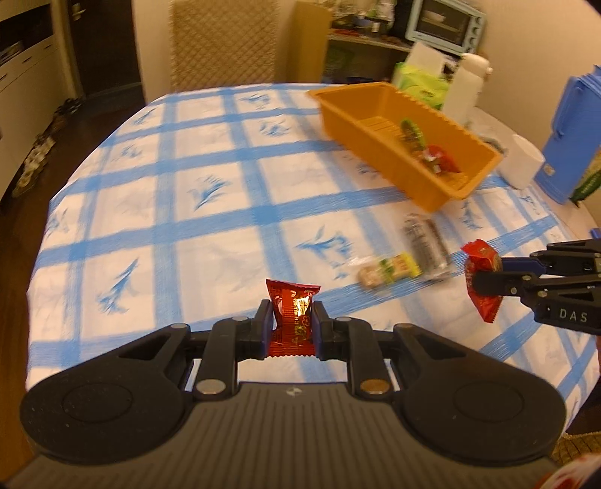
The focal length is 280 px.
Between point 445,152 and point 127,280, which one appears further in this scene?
point 445,152

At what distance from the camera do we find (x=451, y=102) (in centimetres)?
49.3

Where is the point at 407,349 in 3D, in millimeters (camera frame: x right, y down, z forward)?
(35, 34, 77)

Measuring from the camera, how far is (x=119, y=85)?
224.1cm

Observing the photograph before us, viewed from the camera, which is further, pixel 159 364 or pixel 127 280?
pixel 127 280

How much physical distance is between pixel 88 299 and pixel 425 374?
0.981 ft

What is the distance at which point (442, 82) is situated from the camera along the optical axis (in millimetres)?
525

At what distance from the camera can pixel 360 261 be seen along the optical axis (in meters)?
0.289

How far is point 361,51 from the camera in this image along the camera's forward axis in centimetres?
120.1

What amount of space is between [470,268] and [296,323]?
0.150m

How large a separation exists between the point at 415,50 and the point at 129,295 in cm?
72.3

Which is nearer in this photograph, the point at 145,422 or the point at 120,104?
the point at 145,422

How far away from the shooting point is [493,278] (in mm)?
174

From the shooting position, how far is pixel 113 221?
0.955ft

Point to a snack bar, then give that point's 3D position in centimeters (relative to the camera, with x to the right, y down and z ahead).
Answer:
(386, 268), at (9.5, 3.1, 27.3)

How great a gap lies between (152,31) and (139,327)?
1.330m

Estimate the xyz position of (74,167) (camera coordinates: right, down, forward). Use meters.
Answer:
(-1.561, -0.499, 1.495)

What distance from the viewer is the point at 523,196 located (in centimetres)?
41.8
